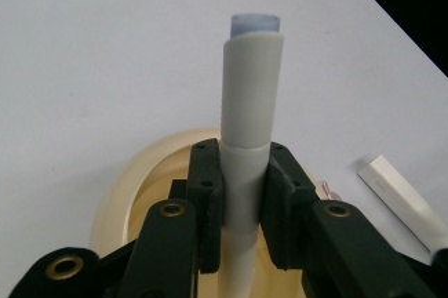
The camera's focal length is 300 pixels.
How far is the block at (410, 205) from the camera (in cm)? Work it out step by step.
Real size ~ 2.4 cm
Endpoints: (399, 217), (421, 196)
Size in pixels = sqrt((421 - 399)**2 + (217 - 196)**2) = 30 px
Depth = focal length * real size / size in pixels = 300 * 2.4 / 30 = 24.0 cm
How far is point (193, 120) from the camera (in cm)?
24.5
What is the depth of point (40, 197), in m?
0.189
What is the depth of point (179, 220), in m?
0.071
